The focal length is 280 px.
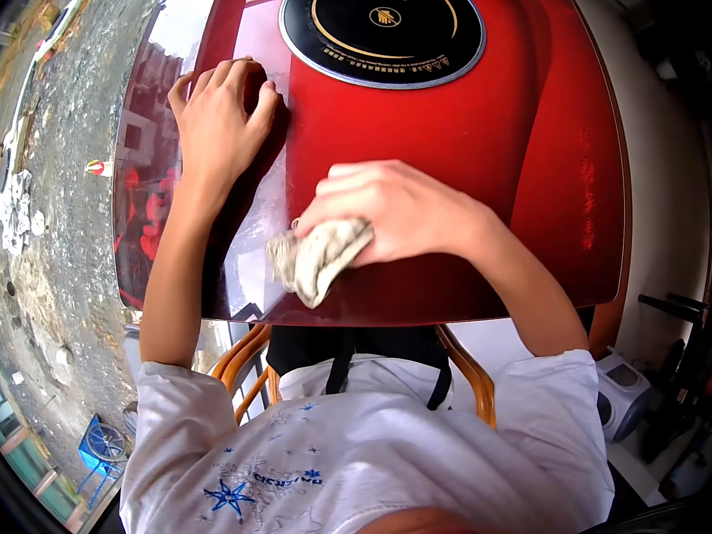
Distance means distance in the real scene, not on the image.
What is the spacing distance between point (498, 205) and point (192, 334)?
38.9 centimetres

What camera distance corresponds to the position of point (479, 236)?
218 mm

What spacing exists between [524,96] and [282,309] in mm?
535

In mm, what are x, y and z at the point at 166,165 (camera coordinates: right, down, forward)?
(-235, -123, 262)

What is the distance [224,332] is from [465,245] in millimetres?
891

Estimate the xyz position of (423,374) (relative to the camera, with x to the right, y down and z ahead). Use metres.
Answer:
(0.129, 0.207, 0.489)

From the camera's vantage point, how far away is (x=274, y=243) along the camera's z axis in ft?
0.81

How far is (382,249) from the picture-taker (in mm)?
232

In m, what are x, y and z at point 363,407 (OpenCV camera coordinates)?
(0.010, 0.192, 0.340)

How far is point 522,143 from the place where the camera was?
26.3 centimetres

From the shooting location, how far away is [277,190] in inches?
10.70

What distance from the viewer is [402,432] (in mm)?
281

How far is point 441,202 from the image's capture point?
0.690ft

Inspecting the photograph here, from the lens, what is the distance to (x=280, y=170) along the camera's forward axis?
0.27 meters

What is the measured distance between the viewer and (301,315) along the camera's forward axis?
52.7 centimetres
